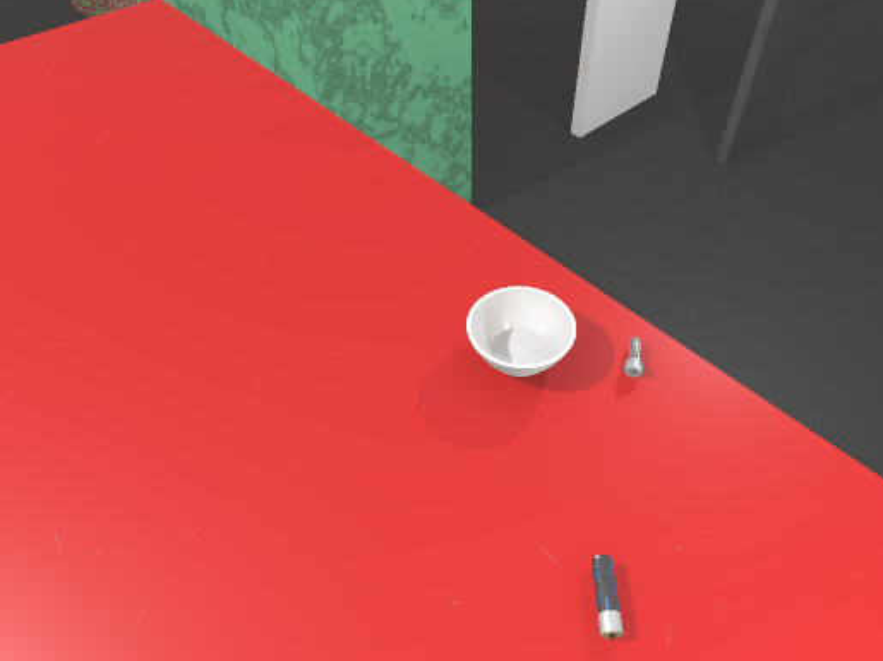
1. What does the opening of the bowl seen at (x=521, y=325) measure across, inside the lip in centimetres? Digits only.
8.7
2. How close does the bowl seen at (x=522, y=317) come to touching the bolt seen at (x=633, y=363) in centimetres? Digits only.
5.2
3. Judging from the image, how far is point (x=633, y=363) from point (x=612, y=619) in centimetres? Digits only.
21.3
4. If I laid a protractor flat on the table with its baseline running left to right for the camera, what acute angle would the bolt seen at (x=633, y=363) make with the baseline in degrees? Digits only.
76
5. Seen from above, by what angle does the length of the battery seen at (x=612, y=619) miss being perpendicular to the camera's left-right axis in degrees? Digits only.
3
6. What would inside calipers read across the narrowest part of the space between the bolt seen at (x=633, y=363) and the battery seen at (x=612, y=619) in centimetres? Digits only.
16.7
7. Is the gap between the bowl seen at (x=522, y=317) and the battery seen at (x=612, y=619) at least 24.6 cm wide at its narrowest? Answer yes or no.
no
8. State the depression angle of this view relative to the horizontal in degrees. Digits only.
49
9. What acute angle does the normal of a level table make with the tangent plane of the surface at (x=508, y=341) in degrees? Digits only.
89
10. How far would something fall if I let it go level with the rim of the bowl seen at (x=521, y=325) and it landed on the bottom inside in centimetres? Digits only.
3.3
